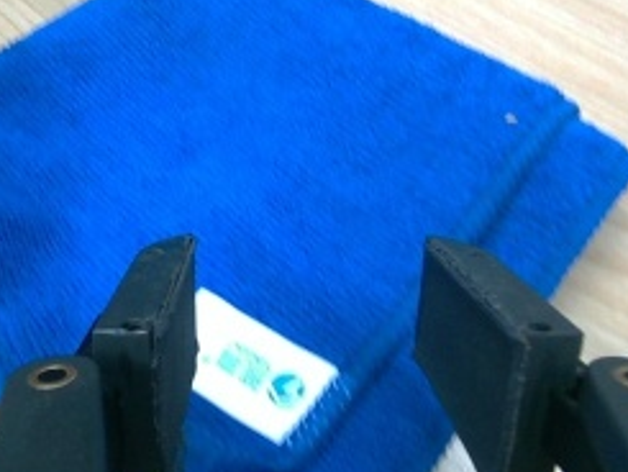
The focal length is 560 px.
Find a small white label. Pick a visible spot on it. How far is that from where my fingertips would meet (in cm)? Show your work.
Where the fingertips would meet: at (304, 275), depth ≈ 11.2 cm
Small white label: at (262, 378), depth ≈ 11.9 cm
Ahead = object depth − fingertip depth = 11.9 − 11.2 = 0.7 cm
Right of the fingertips ≈ -0.8 cm
Down from the fingertips ≈ 2.2 cm
Distance = √(ahead² + right² + down²) = √(0.7² + (-0.8)² + 2.2²) = 2.4 cm
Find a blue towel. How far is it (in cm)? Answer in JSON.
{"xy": [229, 109], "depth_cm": 15.8}
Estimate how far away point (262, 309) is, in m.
0.128
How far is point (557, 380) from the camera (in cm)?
6.6
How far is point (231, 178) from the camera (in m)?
0.148
